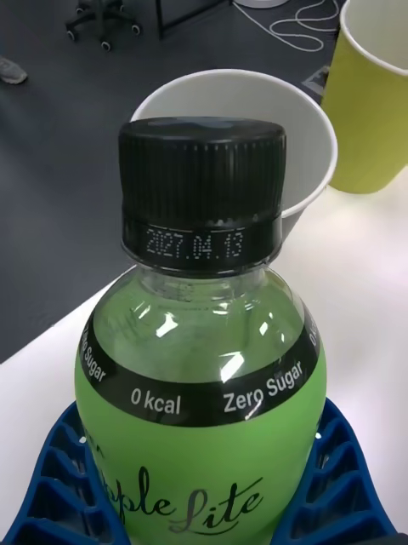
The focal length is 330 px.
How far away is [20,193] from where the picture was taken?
155.8cm

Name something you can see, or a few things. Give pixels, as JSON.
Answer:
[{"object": "plastic bottle", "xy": [200, 367]}]

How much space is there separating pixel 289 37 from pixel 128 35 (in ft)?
3.295

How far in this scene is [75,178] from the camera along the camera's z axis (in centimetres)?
158.5

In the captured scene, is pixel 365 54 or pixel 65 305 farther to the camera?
pixel 65 305

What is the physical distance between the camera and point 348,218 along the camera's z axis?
56.4cm

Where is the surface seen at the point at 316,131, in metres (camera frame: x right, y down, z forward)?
(0.121, -0.151, 0.352)

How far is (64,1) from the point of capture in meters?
2.257

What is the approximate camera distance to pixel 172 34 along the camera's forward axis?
2.077 m

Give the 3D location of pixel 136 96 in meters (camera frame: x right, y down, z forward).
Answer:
(-0.363, -0.975, 1.824)

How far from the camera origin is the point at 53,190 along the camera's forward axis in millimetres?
1558

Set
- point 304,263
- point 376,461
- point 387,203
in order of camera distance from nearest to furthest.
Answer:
point 376,461 < point 304,263 < point 387,203

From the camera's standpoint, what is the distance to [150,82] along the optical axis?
187.2 cm

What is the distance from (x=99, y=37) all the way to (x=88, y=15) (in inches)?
7.01

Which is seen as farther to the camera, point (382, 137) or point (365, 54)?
point (382, 137)

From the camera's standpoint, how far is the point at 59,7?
2.220 meters

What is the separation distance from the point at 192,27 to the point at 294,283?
2.263 metres

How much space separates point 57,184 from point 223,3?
1.752 m
